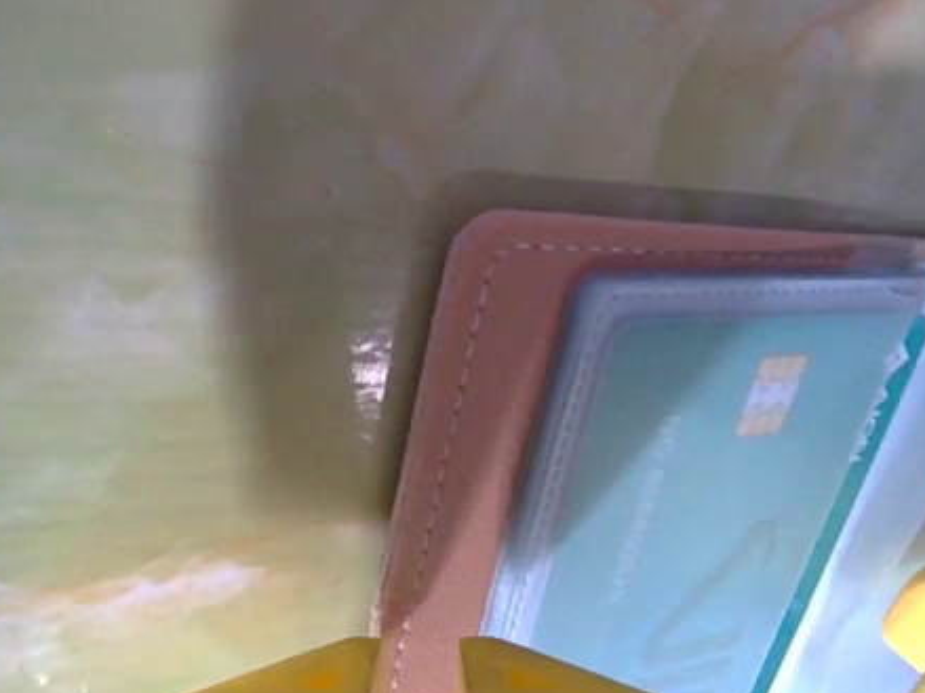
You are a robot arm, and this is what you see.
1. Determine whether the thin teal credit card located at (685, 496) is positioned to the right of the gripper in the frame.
Yes
